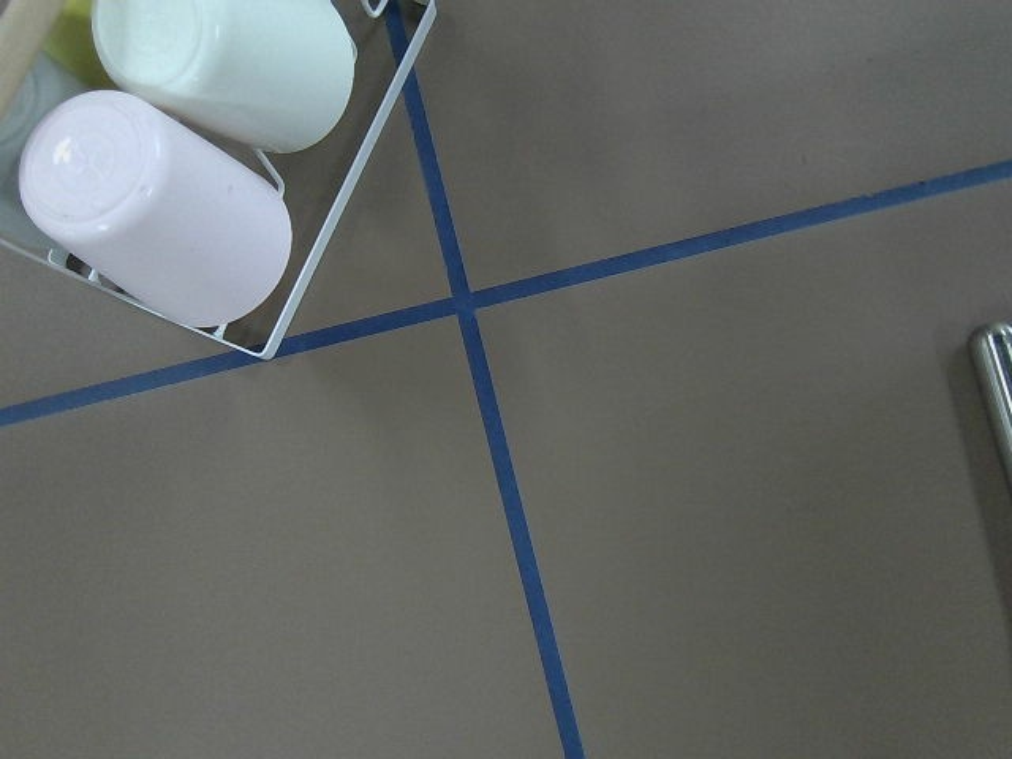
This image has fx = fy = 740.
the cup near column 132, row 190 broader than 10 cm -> nope
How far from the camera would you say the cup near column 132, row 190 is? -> 251 mm
